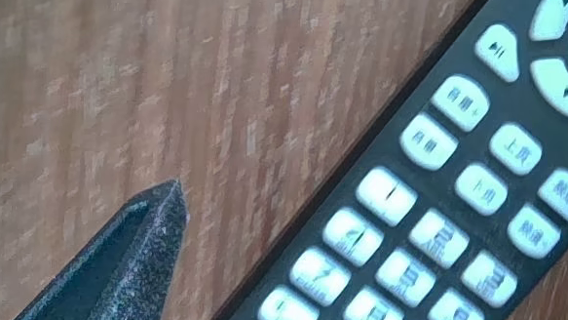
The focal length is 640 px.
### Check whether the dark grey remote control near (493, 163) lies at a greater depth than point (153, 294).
Yes

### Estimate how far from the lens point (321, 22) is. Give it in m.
About 0.137 m

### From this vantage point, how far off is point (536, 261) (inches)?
About 5.2 in

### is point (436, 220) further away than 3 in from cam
Yes

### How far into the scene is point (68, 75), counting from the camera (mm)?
About 144 mm

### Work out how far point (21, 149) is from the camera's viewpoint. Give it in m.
About 0.147 m

